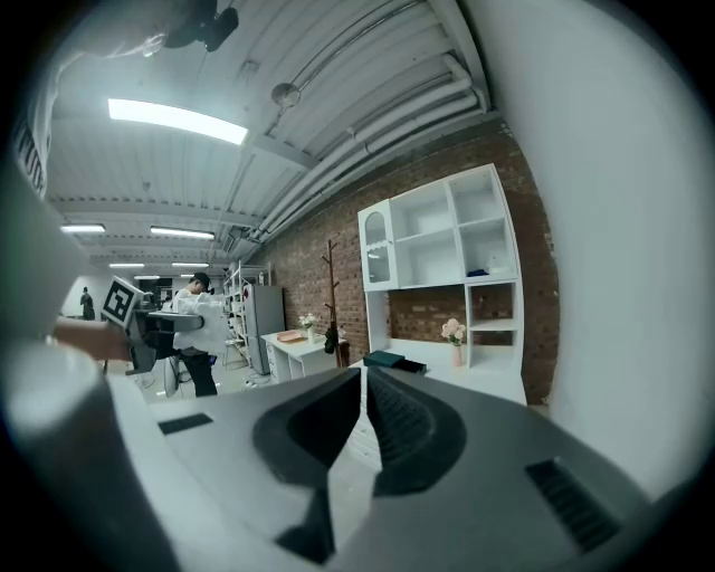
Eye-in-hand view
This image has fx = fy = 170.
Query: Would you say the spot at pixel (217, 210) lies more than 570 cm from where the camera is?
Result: No
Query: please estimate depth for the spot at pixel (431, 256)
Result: 119 cm
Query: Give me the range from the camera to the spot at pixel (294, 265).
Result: 264 cm
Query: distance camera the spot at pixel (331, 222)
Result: 203 cm
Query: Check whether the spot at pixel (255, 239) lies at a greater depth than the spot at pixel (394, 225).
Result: Yes
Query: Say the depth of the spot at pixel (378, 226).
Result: 120 cm
